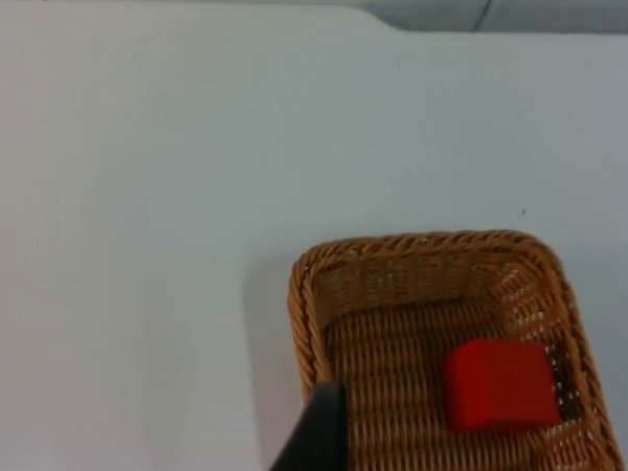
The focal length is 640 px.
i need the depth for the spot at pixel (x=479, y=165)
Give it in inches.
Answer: Approximately 22.1 inches.
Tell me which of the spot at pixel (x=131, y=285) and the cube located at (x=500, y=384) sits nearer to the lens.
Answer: The cube located at (x=500, y=384).
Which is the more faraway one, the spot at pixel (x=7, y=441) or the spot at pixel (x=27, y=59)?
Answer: The spot at pixel (x=27, y=59).
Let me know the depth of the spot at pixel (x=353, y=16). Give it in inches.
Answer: Approximately 24.5 inches.
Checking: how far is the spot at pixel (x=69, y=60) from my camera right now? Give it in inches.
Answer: Approximately 21.7 inches.
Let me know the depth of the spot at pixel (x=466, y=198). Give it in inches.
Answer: Approximately 21.3 inches.
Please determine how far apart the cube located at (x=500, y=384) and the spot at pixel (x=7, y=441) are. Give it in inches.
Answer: Approximately 12.1 inches.
